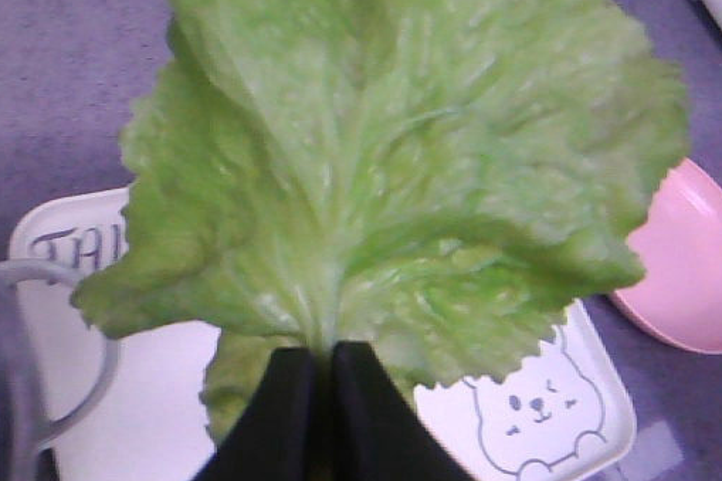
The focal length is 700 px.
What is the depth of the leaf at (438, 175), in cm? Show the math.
Actual size ≈ 10.0 cm
Edge pixels: (135, 175), (665, 175)
Size in pixels = 665 - 135 = 530 px
Distance = focal length × actual size / size in pixels = 700 × 10.0 / 530 = 13.2 cm
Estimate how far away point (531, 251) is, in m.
0.13
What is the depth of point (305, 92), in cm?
12.5
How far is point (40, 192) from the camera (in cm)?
41.9
